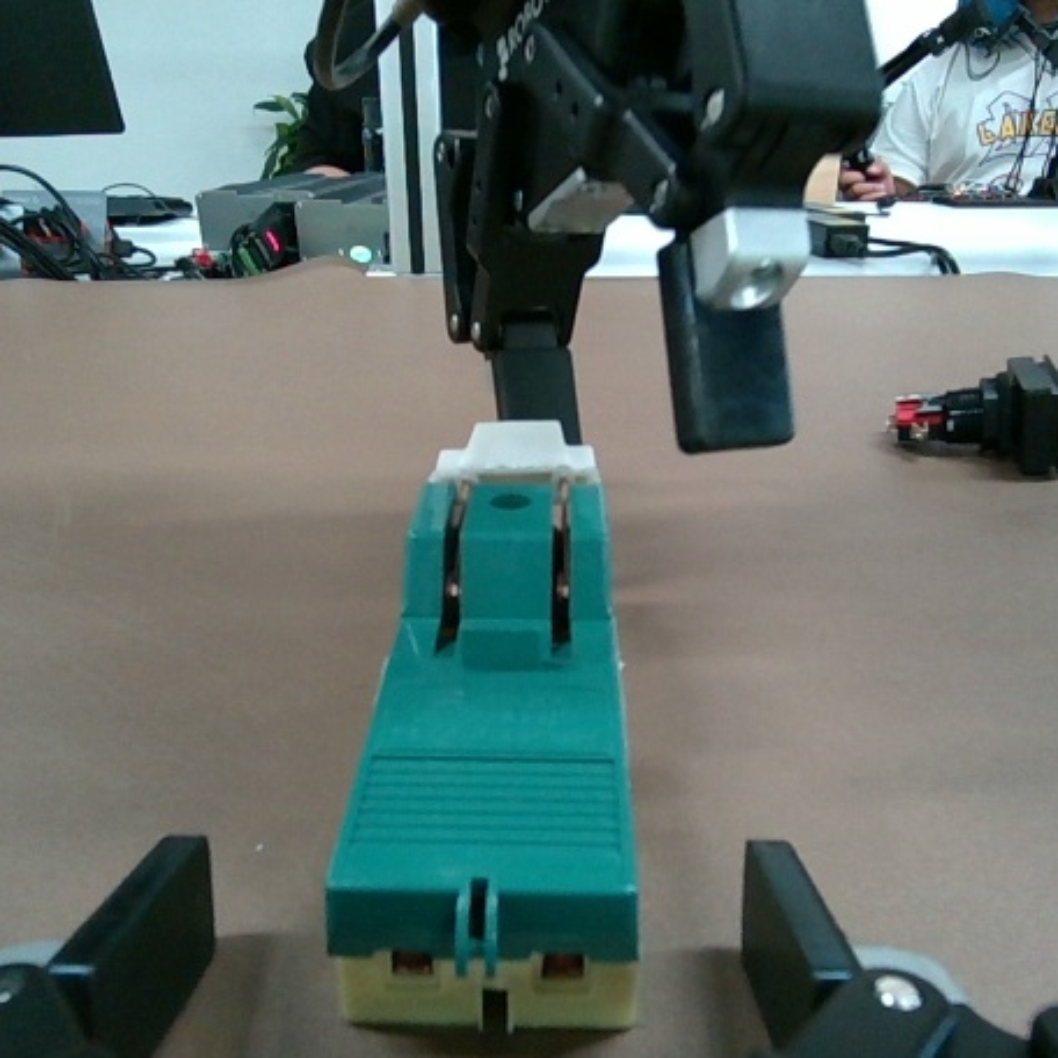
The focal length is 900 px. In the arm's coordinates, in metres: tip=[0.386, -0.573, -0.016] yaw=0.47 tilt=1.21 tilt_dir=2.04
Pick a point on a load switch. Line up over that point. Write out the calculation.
Load switch: pixel (495, 762)
Where the gripper would land: (479, 892)
Offset right in the image ≈ 0.003 m
Offset up in the image ≈ -0.005 m (measured parallel to the ground, though from here the point appears above the landing spot)
Image right, in the arm's axes = (cos(yaw), sin(yaw)) = (cos(0.47), sin(0.47)) = (0.892, 0.453)
Image up, in the arm's axes = (-sin(yaw), cos(yaw)) = (-0.453, 0.892)
Move = offset right × image right + offset up × image up = 0.003 × (0.892, 0.453) + (-0.005) × (-0.453, 0.892) = (0.005, -0.003) m
Goal = tip + move = (0.386, -0.573) + (0.005, -0.003) = (0.391, -0.576) m
Distance to move = √(0.005² + (-0.003)²) = 0.006 m
Lined up before the move (within 0.02 m)? 0.006 < 0.02, so yes
